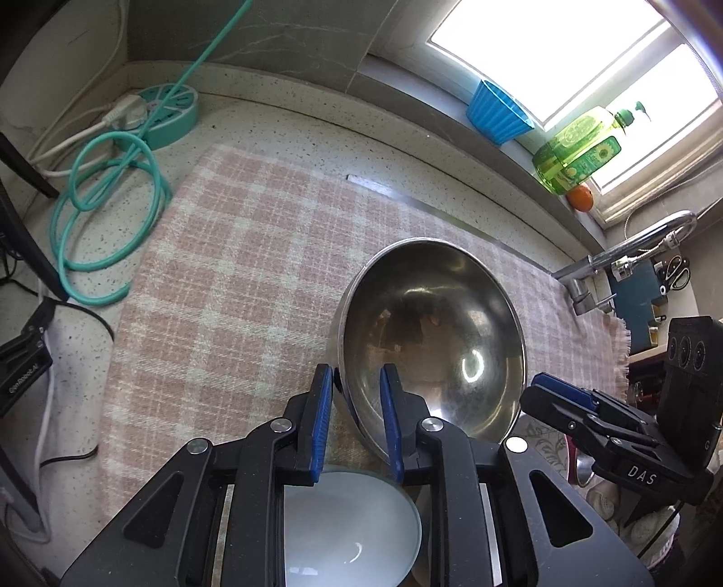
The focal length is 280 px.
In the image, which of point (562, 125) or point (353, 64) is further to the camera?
point (562, 125)

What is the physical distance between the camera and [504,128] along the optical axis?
31.2 centimetres

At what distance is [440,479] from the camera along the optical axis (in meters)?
0.057

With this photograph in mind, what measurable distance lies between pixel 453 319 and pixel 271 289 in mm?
130

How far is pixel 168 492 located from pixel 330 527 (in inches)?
4.94

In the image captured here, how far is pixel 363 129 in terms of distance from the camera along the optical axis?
1.108ft

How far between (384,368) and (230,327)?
112 mm

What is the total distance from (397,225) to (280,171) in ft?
0.408

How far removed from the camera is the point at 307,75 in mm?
269

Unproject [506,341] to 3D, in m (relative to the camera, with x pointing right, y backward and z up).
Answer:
(0.110, -0.180, -0.030)

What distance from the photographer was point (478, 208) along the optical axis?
399 mm

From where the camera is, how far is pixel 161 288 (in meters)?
0.157

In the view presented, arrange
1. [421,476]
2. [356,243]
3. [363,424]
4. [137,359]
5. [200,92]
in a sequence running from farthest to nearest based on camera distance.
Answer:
[200,92] → [356,243] → [137,359] → [363,424] → [421,476]

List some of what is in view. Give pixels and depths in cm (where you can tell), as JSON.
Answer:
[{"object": "teal hose", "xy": [155, 214], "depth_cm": 19.0}, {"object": "pink checked cloth", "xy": [234, 289], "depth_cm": 18.1}, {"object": "blue cup", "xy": [497, 113], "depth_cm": 29.5}, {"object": "pale glass bowl", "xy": [347, 528]}, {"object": "tap", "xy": [632, 258]}, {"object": "large steel bowl", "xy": [434, 343], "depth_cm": 17.3}]

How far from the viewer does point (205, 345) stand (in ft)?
0.527

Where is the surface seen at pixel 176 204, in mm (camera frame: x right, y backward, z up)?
(-139, -172, 74)

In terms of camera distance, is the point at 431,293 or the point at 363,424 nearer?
the point at 363,424

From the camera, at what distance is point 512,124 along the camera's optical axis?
0.299m
